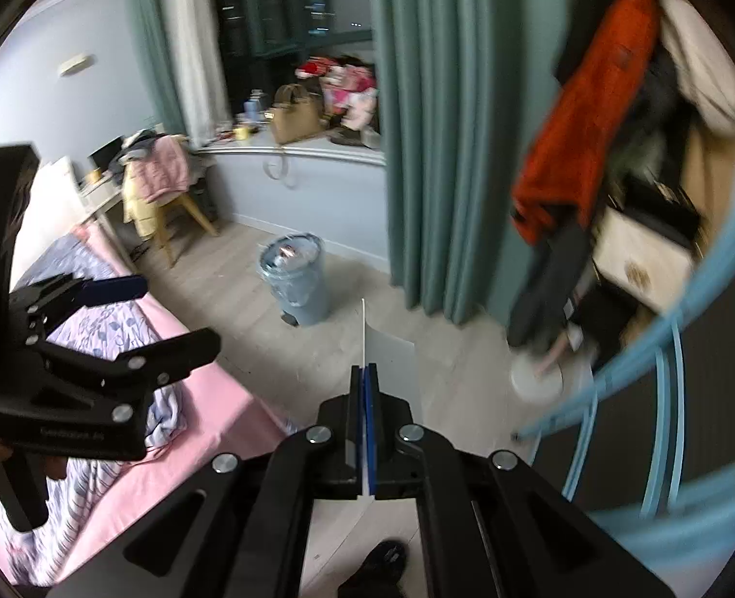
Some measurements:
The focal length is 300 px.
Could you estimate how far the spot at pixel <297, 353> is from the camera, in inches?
43.8
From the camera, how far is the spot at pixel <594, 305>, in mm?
544
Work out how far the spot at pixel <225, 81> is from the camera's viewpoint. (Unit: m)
1.406
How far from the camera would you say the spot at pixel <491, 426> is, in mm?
863
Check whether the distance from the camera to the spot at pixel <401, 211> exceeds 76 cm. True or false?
True
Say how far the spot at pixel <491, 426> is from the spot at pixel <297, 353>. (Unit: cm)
76.4
